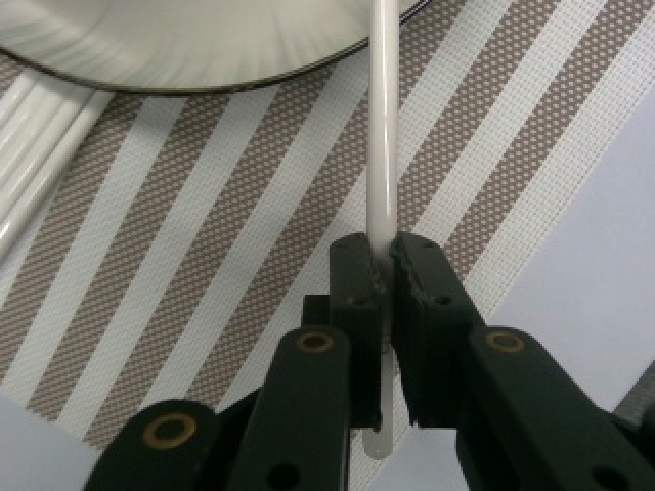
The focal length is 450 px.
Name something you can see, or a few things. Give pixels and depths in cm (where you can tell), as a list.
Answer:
- white chopstick (379, 144)
- striped mat (246, 205): 14.0 cm

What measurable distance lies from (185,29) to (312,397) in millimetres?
109

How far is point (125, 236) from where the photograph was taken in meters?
0.145

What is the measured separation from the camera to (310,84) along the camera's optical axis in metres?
0.133

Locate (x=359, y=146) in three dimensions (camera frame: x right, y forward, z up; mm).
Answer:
(10, 135, 30)

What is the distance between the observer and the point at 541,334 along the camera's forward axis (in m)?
0.142

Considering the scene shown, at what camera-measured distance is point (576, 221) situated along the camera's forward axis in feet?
0.443

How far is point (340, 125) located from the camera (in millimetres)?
134

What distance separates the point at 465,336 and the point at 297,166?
81 mm

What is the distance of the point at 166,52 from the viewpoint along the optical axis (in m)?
0.117

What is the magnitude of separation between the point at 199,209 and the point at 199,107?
0.102ft

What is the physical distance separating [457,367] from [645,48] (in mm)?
116

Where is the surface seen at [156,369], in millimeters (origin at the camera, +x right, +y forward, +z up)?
(-58, 152, -42)

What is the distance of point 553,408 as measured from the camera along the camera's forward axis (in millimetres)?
54

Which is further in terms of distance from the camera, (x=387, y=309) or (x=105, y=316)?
(x=105, y=316)

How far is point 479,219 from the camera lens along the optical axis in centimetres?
13.7

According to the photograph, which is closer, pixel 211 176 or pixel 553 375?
pixel 553 375
